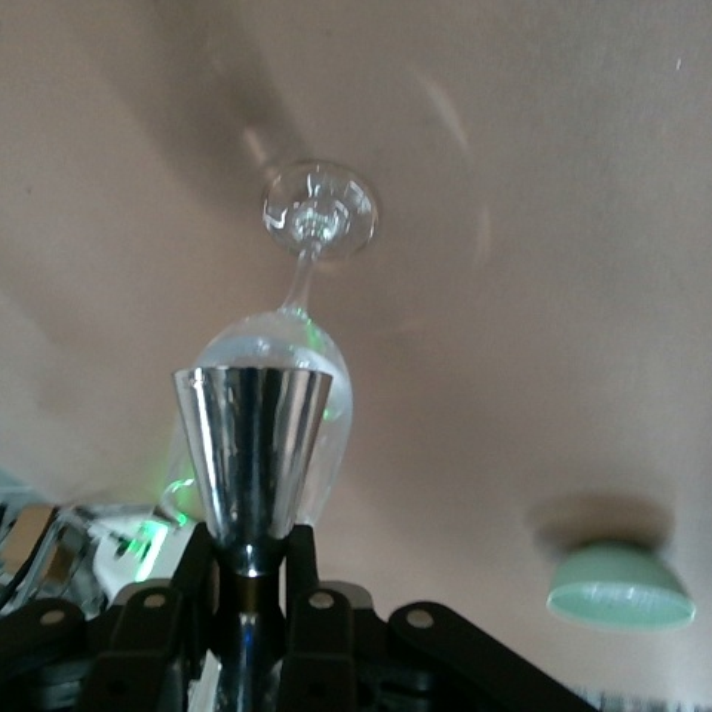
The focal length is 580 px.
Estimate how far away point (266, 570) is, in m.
0.135
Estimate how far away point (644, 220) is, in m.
0.302
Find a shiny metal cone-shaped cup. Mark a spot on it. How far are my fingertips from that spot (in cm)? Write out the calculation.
Where the fingertips would meet: pixel (251, 579), depth ≈ 16.4 cm
Shiny metal cone-shaped cup: pixel (251, 419), depth ≈ 12.8 cm
Ahead = object depth − fingertip depth = 12.8 − 16.4 = -3.6 cm
Right of the fingertips ≈ 0.2 cm
Down from the fingertips ≈ -5.0 cm
Distance = √(ahead² + right² + down²) = √((-3.6)² + 0.2² + (-5.0)²) = 6.2 cm
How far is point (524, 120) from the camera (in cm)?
27.5
